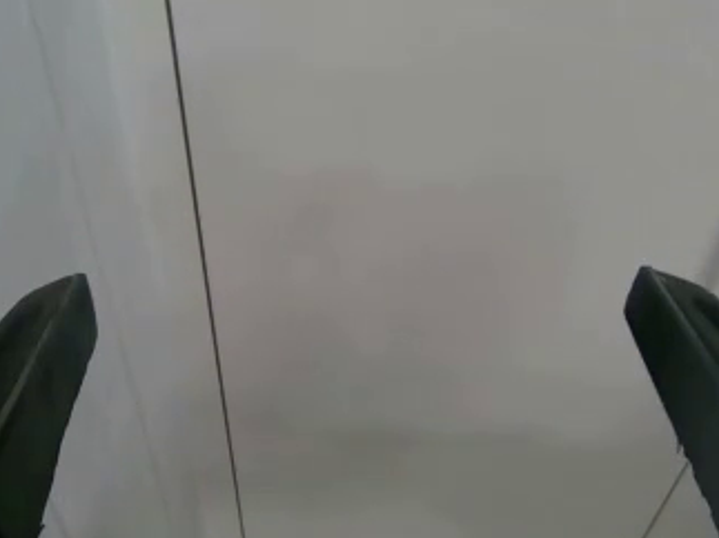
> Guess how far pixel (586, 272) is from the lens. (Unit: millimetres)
about 499 millimetres
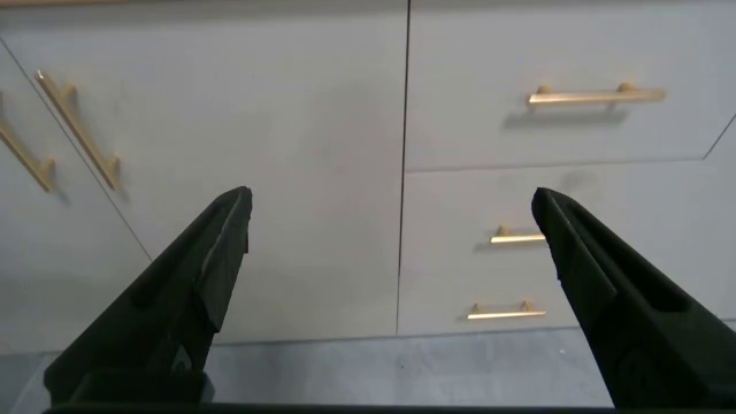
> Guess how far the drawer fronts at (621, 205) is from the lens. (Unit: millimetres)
about 482 millimetres
